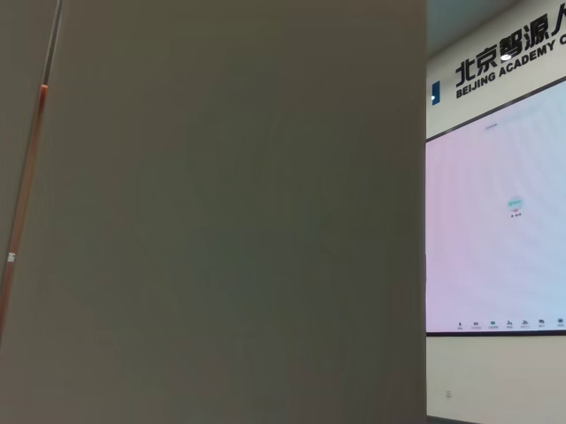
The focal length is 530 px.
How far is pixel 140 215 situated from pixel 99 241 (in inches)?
1.52

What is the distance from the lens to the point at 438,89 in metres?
5.92

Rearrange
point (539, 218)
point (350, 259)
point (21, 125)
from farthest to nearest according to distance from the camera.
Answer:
point (539, 218), point (350, 259), point (21, 125)

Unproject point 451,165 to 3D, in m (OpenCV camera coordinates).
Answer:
(1.763, -0.521, 5.839)

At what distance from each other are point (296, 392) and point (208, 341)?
97 mm

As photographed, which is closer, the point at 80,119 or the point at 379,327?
the point at 80,119

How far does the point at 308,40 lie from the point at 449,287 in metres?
5.88

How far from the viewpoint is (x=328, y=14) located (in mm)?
571

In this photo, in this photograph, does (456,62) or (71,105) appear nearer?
(71,105)

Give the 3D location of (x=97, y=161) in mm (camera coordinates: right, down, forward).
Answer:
(-158, -43, 444)

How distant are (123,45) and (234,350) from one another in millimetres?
283

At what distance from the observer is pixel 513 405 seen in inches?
197.73

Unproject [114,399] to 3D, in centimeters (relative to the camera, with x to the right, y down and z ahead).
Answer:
(-13.5, 14.4, 41.7)

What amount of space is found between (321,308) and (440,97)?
5780mm

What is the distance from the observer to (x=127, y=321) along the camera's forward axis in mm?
431

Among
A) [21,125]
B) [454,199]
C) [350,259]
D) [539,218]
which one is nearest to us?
[21,125]

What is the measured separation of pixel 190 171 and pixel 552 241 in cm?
513.5

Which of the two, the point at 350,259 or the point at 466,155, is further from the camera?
the point at 466,155

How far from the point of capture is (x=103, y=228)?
436 mm

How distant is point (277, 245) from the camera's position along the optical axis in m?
0.50

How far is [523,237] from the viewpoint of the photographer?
5196 millimetres

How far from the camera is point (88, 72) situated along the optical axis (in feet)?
1.49

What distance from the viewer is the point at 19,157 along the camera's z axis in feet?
1.37
